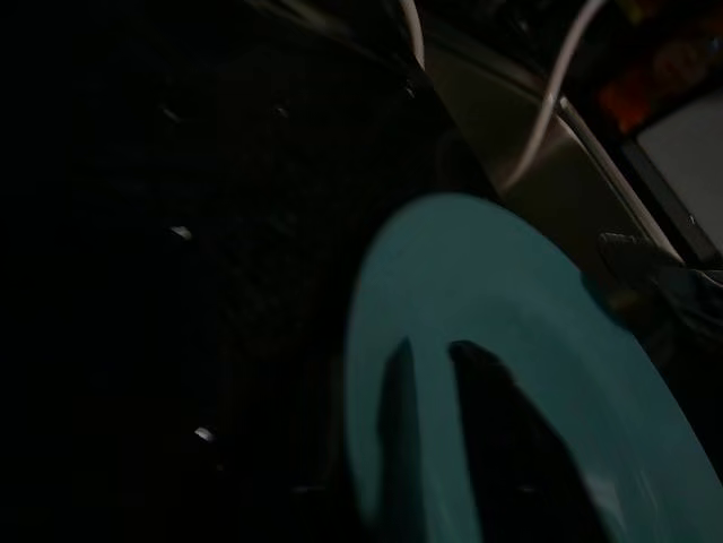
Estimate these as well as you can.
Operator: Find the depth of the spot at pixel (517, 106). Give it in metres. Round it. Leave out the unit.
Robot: 0.46
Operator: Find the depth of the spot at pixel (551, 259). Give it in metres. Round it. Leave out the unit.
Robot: 0.20
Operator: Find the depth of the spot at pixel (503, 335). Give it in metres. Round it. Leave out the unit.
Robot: 0.18
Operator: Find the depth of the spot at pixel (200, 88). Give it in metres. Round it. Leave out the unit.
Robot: 0.15
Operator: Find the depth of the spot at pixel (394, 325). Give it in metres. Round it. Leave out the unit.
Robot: 0.13
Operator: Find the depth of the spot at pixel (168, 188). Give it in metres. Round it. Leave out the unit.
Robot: 0.13
